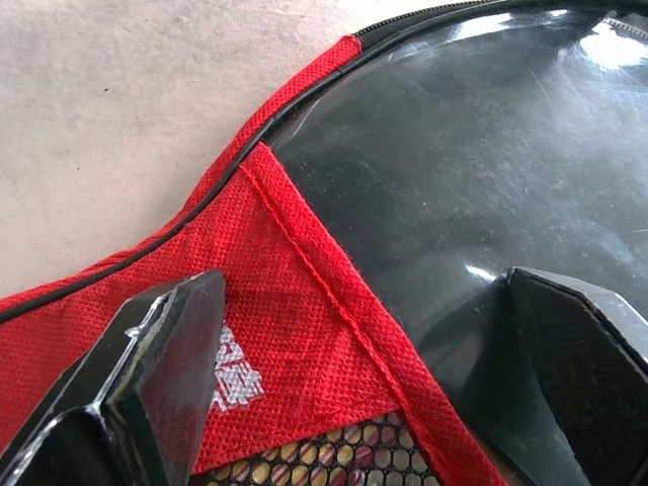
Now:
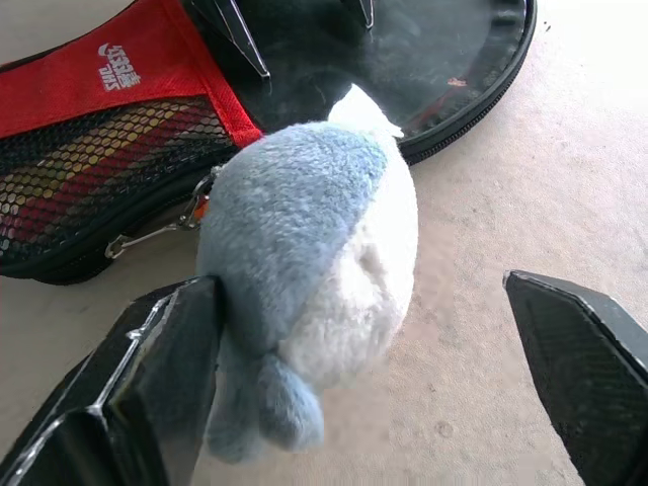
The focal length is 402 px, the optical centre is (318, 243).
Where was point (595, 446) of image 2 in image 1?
on the gripper
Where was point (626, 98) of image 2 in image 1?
out of view
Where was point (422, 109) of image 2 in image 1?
out of view
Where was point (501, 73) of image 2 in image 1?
out of view
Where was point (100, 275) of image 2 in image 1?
out of view
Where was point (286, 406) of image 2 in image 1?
out of view
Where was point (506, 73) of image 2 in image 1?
out of view
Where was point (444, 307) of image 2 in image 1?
out of view
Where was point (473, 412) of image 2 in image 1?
out of view
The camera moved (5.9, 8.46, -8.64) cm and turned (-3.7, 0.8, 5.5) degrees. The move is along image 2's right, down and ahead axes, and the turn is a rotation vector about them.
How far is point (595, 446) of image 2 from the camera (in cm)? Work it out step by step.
Same point in image 1: it moves with the camera, so can't triangulate
Depth ≈ 6.7 cm
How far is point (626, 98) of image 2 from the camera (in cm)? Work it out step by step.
Same point in image 1: out of view, so can't triangulate
Depth ≈ 16.4 cm
